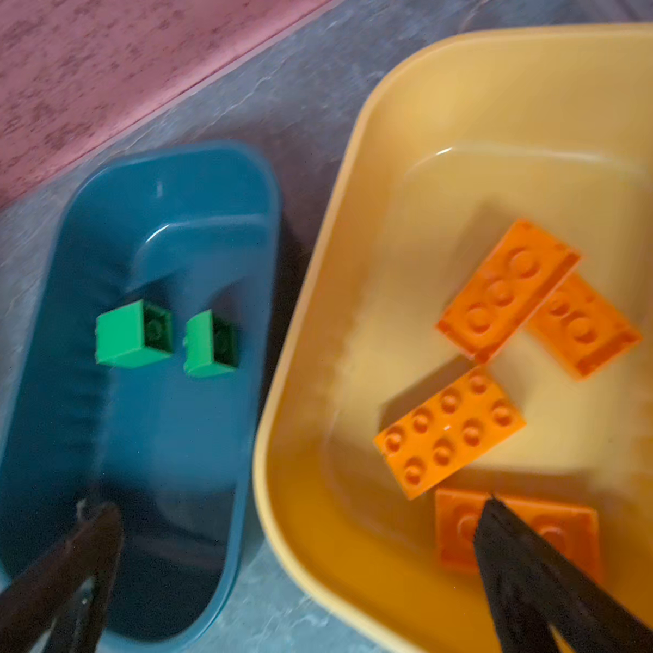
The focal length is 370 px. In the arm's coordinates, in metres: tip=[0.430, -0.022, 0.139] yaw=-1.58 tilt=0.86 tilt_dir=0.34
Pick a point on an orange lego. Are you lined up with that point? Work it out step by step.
Orange lego: pixel (529, 262)
Where the gripper would land if lowered straight down: (370, 484)
Gap right in the image ≈ 0.088 m
Gap up in the image ≈ 0.097 m
Image right, in the arm's axes = (cos(yaw), sin(yaw)) = (cos(-1.58), sin(-1.58)) = (-0.009, -1.000)
Image up, in the arm's axes = (-sin(yaw), cos(yaw)) = (1.000, -0.009)
Move = gap right * image right + gap up * image up = 0.088 * (-0.009, -1.000) + 0.097 * (1.000, -0.009) = (0.096, -0.089) m
Target = tip + move = (0.430, -0.022) + (0.096, -0.089) = (0.526, -0.111) m
Distance to move = sqrt(0.096^2 + (-0.089)^2) = 0.131 m
Lined up (within 0.02 m)? 0.131 >= 0.02, so no
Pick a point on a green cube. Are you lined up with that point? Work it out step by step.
Green cube: pixel (134, 330)
Where the gripper would land if lowered straight down: (370, 484)
Gap right in the image ≈ -0.143 m
Gap up in the image ≈ 0.089 m
Image right, in the arm's axes = (cos(yaw), sin(yaw)) = (cos(-1.58), sin(-1.58)) = (-0.009, -1.000)
Image up, in the arm's axes = (-sin(yaw), cos(yaw)) = (1.000, -0.009)
Move = gap right * image right + gap up * image up = -0.143 * (-0.009, -1.000) + 0.089 * (1.000, -0.009) = (0.090, 0.142) m
Target = tip + move = (0.430, -0.022) + (0.090, 0.142) = (0.520, 0.120) m
Distance to move = sqrt(0.090^2 + 0.142^2) = 0.168 m
Lined up (within 0.02 m)? 0.168 >= 0.02, so no
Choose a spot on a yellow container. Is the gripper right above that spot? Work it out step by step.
Yellow container: pixel (642, 137)
Where the gripper would land if lowered straight down: (370, 484)
Gap right in the image ≈ 0.147 m
Gap up in the image ≈ 0.150 m
Image right, in the arm's axes = (cos(yaw), sin(yaw)) = (cos(-1.58), sin(-1.58)) = (-0.009, -1.000)
Image up, in the arm's axes = (-sin(yaw), cos(yaw)) = (1.000, -0.009)
Move = gap right * image right + gap up * image up = 0.147 * (-0.009, -1.000) + 0.150 * (1.000, -0.009) = (0.149, -0.148) m
Target = tip + move = (0.430, -0.022) + (0.149, -0.148) = (0.579, -0.170) m
Distance to move = sqrt(0.149^2 + (-0.148)^2) = 0.210 m
Lined up (within 0.02 m)? 0.210 >= 0.02, so no
